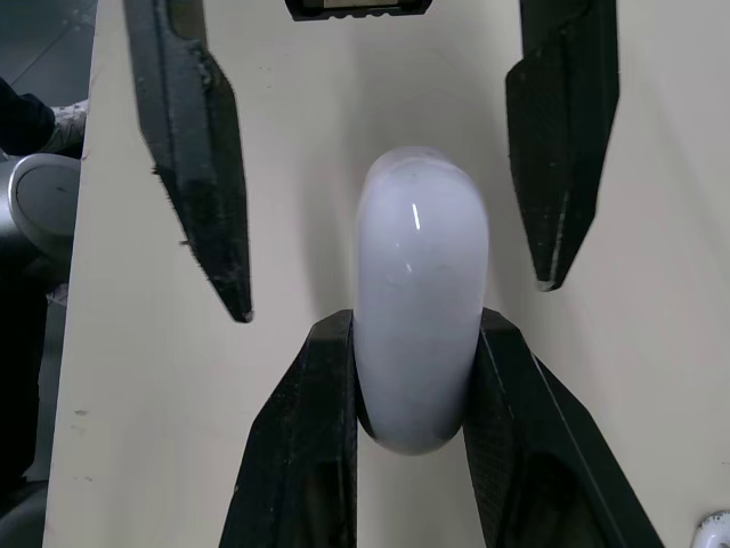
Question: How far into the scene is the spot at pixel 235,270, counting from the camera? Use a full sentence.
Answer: The distance between the lens and the spot at pixel 235,270 is 79 millimetres.

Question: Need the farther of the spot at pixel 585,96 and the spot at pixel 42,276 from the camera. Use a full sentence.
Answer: Given the spot at pixel 585,96 and the spot at pixel 42,276, the farther one from the lens is the spot at pixel 42,276.

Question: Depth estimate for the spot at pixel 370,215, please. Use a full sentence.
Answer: The camera is separated from the spot at pixel 370,215 by 68 millimetres.

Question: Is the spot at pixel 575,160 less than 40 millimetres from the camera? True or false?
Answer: false

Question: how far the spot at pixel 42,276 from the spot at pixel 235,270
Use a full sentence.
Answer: The real-world distance between the spot at pixel 42,276 and the spot at pixel 235,270 is approximately 354 millimetres.

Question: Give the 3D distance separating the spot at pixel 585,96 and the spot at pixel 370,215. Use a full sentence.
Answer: The vector from the spot at pixel 585,96 to the spot at pixel 370,215 has a length of 43 millimetres.

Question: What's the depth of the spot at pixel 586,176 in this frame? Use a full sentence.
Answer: The camera depth at the spot at pixel 586,176 is 77 millimetres.

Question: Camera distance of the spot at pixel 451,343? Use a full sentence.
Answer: The estimated depth of the spot at pixel 451,343 from the camera is 67 millimetres.

